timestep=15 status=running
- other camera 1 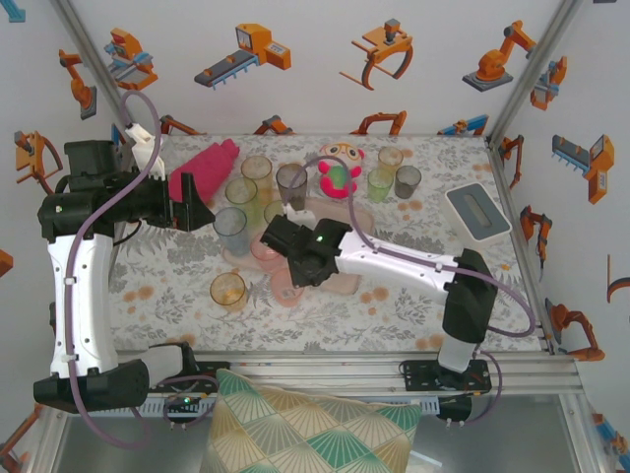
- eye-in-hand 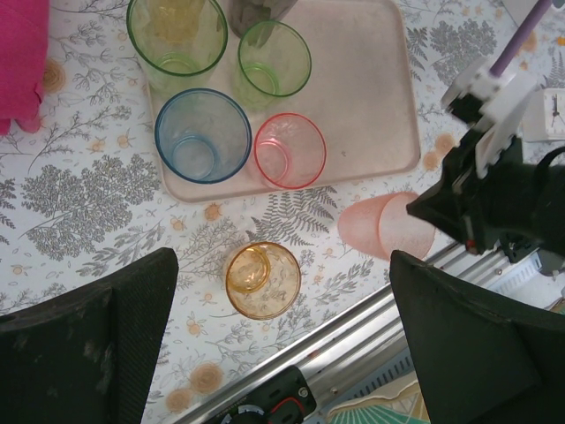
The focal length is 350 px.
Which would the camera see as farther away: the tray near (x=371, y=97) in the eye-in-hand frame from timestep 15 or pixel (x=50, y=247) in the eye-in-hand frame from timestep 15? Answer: the tray near (x=371, y=97) in the eye-in-hand frame from timestep 15
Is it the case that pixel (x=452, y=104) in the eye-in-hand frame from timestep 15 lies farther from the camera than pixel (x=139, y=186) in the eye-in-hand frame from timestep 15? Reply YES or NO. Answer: NO
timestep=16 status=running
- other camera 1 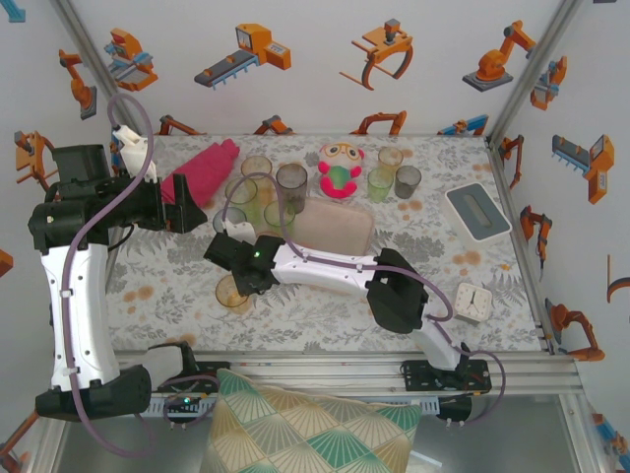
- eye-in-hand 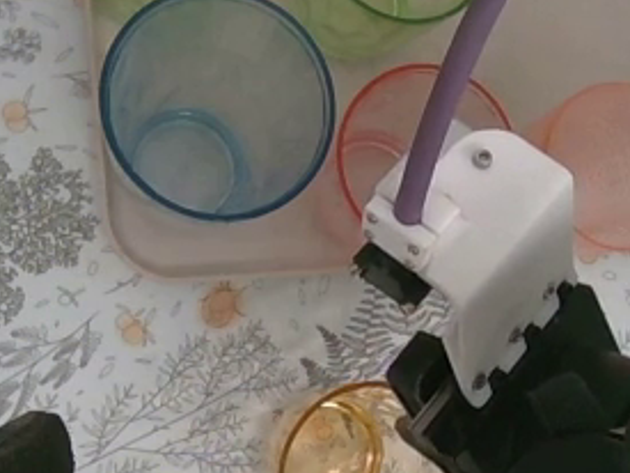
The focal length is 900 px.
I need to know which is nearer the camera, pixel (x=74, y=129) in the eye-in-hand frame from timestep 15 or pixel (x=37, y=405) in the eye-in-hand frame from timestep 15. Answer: pixel (x=37, y=405) in the eye-in-hand frame from timestep 15
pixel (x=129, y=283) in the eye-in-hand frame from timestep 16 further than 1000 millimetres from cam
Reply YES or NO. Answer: NO
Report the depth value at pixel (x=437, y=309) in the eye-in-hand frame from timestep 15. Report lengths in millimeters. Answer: approx. 103 millimetres
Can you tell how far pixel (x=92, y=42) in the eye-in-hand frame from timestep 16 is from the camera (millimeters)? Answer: approx. 447 millimetres
